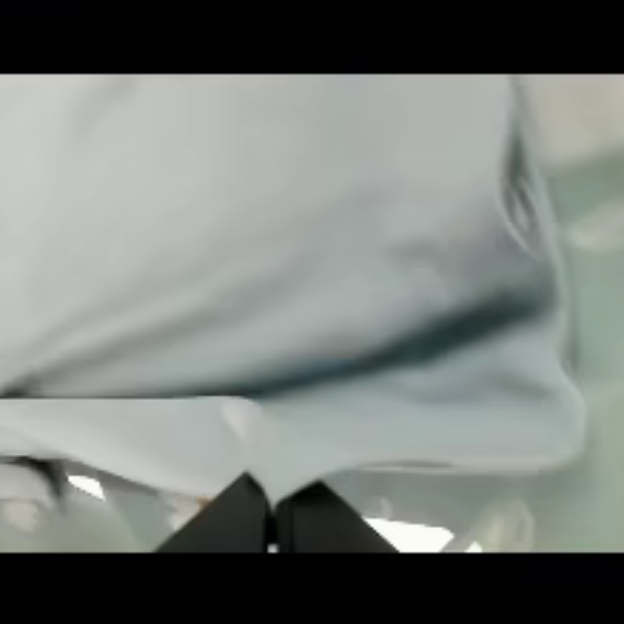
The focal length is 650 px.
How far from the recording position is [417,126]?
227 millimetres

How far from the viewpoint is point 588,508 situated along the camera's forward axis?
0.233 metres

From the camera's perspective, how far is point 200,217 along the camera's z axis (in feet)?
0.976

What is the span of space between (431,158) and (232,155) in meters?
0.090

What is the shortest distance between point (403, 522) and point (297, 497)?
0.141m

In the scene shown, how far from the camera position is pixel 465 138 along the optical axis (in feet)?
0.718

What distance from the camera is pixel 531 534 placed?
25.2 centimetres

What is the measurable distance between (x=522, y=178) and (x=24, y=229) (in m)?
0.295

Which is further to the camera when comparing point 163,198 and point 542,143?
point 163,198

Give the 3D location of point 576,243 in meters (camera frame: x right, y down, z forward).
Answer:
(0.081, -0.021, 0.209)

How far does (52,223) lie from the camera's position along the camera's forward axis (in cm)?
36.9

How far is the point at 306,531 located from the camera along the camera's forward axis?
0.465 ft

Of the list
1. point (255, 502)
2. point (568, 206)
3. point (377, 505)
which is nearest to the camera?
point (255, 502)

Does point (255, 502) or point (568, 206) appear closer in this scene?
point (255, 502)

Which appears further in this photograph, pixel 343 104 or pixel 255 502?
pixel 343 104

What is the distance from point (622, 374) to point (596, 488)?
44 mm

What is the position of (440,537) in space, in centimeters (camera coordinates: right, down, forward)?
(5.4, 9.6, 27.7)

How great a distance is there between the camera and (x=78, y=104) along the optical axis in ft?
1.075

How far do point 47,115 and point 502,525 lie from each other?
0.300m

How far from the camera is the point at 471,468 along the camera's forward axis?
0.258 metres

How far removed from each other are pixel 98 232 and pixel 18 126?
0.080m

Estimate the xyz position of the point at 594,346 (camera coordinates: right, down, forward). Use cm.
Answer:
(9.1, 1.1, 21.8)

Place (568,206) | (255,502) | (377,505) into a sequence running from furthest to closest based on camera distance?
(377,505)
(568,206)
(255,502)
